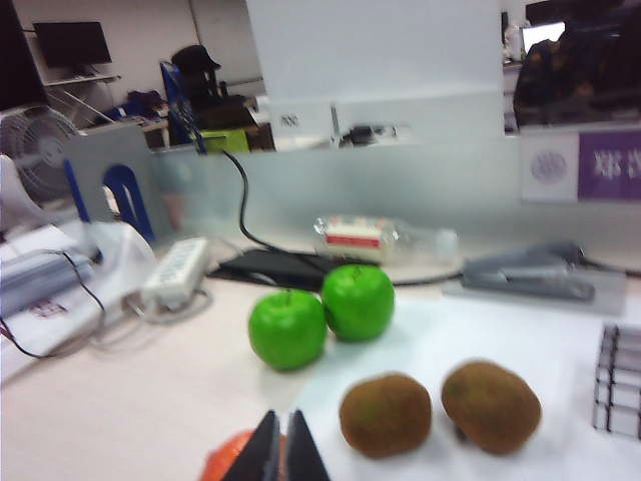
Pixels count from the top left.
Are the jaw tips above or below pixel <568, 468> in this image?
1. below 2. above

2

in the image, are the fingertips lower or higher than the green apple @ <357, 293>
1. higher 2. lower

2

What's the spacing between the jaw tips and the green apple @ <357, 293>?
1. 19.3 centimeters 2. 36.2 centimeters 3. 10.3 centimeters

2

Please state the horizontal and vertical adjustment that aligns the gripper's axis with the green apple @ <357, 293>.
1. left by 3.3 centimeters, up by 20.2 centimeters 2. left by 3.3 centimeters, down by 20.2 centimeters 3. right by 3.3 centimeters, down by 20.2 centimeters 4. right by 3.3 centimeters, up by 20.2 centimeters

3

